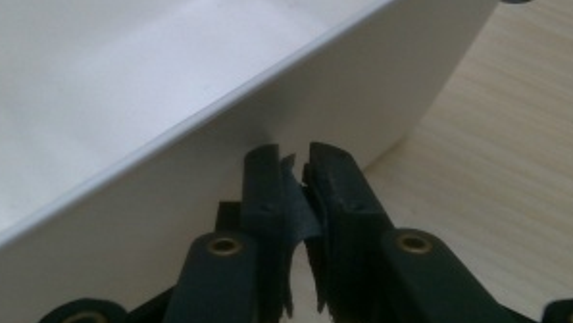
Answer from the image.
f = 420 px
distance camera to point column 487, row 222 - 22 cm
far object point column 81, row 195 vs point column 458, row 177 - Point column 458, row 177
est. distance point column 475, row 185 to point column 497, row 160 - 2 cm
